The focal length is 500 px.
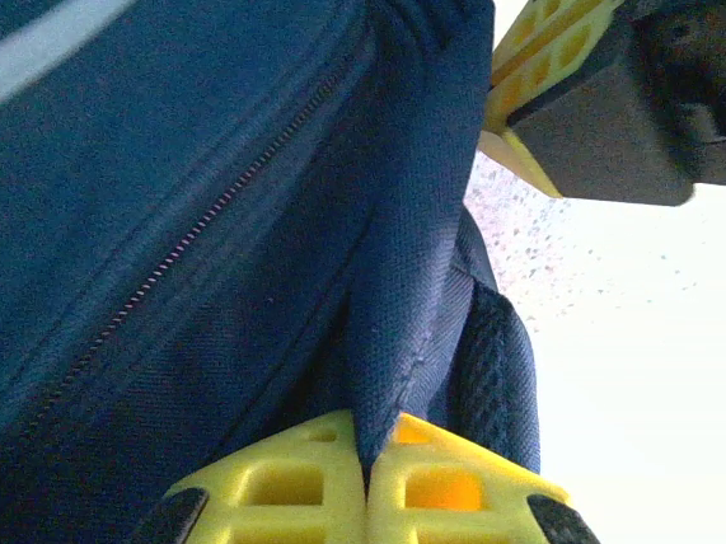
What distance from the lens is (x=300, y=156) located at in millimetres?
129

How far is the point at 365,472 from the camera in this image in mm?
70

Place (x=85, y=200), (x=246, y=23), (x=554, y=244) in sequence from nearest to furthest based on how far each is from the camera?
1. (x=85, y=200)
2. (x=246, y=23)
3. (x=554, y=244)

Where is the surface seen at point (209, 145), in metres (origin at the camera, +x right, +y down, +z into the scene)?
(-0.037, -0.031, 0.118)

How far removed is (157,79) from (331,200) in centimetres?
5.9

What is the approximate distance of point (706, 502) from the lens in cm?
22.6

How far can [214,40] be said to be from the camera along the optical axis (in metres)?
0.139

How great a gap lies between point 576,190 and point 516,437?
0.266 ft

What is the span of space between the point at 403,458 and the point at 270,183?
0.077m

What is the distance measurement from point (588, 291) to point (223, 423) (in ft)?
0.658

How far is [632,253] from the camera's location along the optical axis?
0.262 metres

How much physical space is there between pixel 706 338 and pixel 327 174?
0.231 m

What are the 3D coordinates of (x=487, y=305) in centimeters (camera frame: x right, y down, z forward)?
(3.0, 0.8, 12.1)

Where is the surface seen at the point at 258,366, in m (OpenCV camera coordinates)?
(-0.024, 0.022, 0.116)

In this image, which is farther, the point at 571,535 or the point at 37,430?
the point at 37,430

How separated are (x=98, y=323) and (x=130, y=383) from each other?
14 mm

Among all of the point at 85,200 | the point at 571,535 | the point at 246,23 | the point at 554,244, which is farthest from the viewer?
the point at 554,244

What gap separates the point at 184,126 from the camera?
4.86 inches

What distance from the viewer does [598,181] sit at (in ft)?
0.466

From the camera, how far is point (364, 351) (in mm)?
82

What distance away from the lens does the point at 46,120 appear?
129mm

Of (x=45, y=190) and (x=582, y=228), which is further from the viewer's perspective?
(x=582, y=228)

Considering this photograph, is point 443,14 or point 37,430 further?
point 443,14
